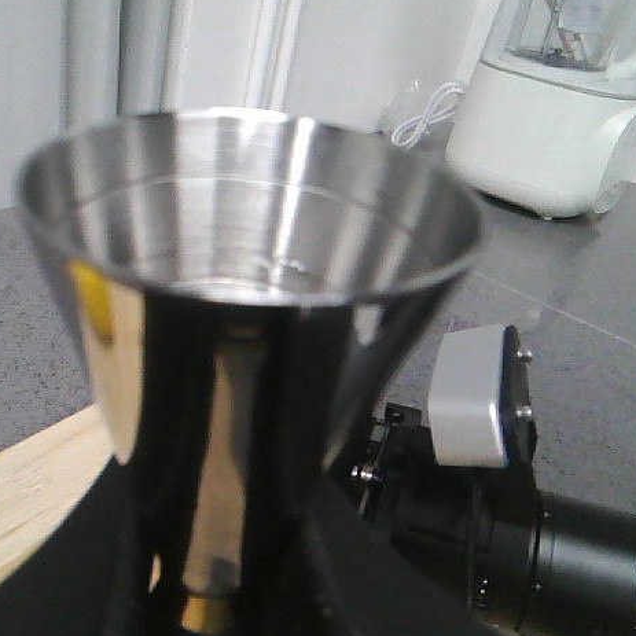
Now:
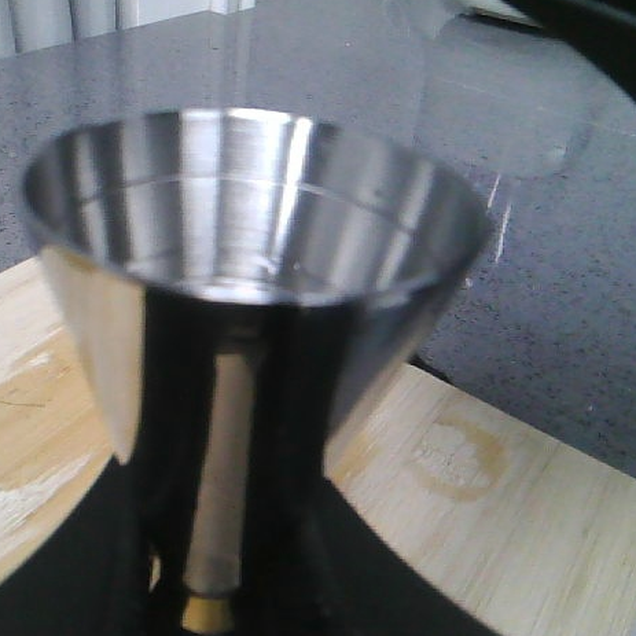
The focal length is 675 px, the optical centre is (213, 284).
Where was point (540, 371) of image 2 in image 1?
hidden
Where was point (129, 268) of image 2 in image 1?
moved
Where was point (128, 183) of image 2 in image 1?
moved
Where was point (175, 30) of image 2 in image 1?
hidden
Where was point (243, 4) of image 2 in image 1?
hidden
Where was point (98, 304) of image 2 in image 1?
moved
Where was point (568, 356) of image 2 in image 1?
hidden
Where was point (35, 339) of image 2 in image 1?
[85, 488]
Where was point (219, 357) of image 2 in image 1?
moved
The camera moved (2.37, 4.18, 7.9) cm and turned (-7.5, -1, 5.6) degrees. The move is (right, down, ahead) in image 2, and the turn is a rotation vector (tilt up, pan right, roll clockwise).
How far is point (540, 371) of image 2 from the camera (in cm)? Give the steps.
In image 1: hidden, so can't triangulate
Estimated depth ≈ 31.6 cm
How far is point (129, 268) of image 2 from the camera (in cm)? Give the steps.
In image 1: it moved, so can't triangulate
Estimated depth ≈ 10.3 cm
